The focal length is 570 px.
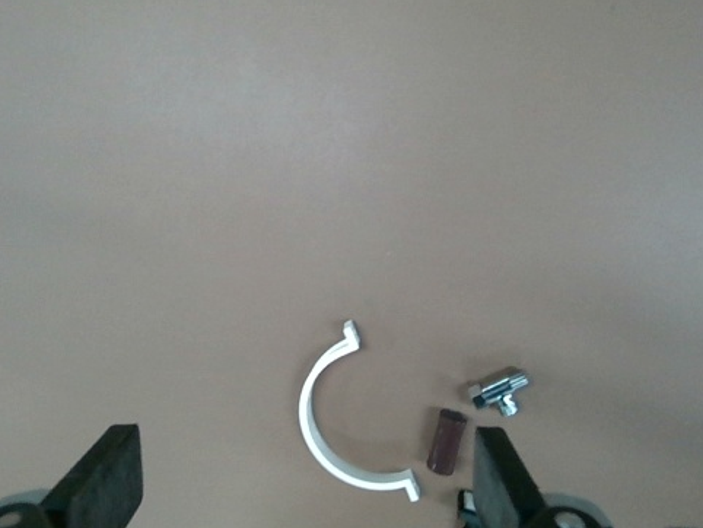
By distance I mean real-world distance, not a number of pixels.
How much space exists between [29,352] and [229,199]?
309mm

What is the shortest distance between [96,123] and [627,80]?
555 millimetres

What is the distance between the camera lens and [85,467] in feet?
0.413

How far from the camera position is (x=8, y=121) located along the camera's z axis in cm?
63.0

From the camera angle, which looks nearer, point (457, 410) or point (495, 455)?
point (495, 455)

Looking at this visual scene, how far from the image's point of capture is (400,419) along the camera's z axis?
61.5cm

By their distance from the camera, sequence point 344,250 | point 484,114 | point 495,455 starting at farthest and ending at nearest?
point 344,250 > point 484,114 > point 495,455

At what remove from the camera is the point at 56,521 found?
11.5cm

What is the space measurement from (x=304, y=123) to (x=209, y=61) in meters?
0.122

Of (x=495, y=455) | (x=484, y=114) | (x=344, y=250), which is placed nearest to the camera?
(x=495, y=455)

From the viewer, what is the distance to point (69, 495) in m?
0.117

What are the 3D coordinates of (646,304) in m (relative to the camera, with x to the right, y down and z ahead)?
(0.294, 0.040, 0.566)

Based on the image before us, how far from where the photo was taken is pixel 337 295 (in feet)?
1.989

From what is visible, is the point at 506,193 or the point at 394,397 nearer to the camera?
the point at 506,193

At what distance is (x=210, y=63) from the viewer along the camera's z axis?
1.940 feet

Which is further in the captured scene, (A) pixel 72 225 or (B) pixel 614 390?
(A) pixel 72 225

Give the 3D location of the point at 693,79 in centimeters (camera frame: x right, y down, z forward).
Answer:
(32.6, -17.6, 53.3)

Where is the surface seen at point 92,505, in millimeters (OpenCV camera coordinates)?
(-57, 53, 124)

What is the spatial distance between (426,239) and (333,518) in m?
0.329

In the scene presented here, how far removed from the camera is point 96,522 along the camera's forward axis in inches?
4.99

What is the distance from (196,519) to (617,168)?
60.1cm

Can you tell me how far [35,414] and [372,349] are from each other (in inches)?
16.36

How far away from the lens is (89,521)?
0.123m
